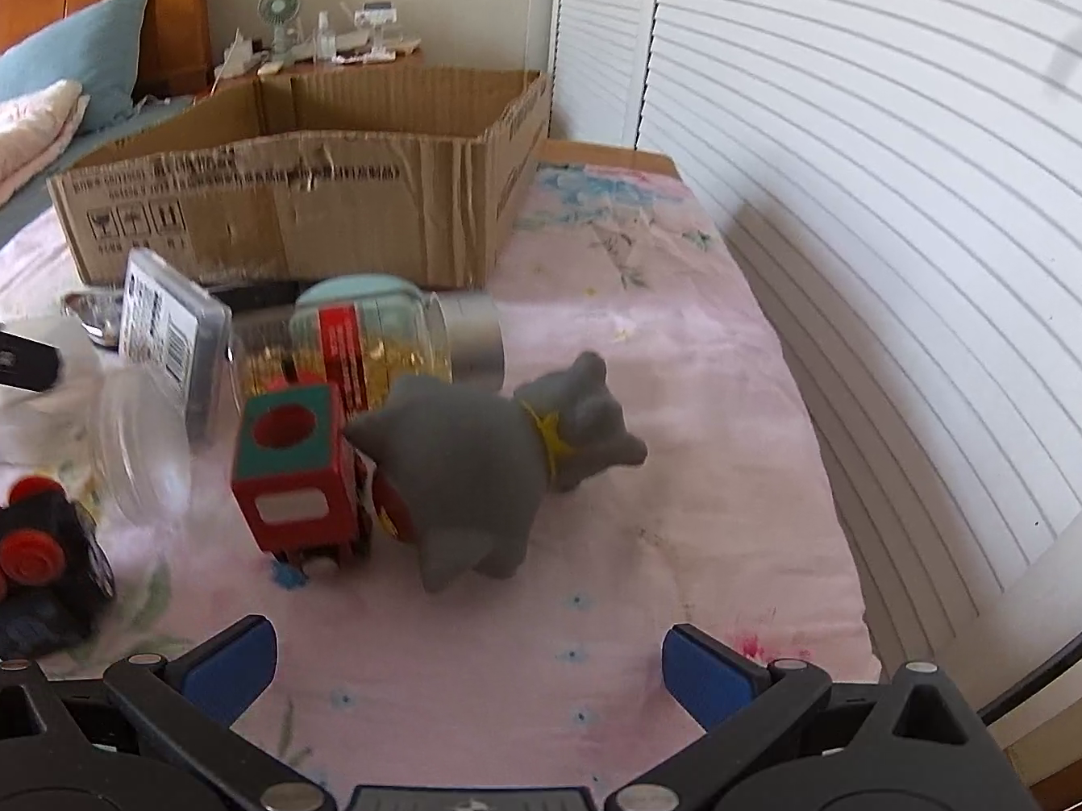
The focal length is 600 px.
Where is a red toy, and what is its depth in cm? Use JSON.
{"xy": [297, 476], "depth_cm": 13.8}
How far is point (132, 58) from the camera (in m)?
0.890
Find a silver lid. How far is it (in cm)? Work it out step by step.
Position in the image: (472, 320)
Edges: (449, 346), (501, 335)
Size in pixels = √((501 - 449)² + (346 - 335)²) = 53 px
True size ≈ 1.8 cm
Distance = focal length · true size / size in pixels = 600 · 1.8 / 53 = 20.4 cm
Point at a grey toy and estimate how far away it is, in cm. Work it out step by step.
Position in the image: (467, 462)
Edges: (380, 514), (615, 398)
Size in pixels = √((615 - 380)² + (514 - 398)²) = 262 px
True size ≈ 7.1 cm
Distance = focal length · true size / size in pixels = 600 · 7.1 / 262 = 16.3 cm
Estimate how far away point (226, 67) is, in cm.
101.2
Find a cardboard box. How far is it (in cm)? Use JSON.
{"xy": [400, 171], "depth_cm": 22.5}
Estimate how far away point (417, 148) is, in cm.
21.6
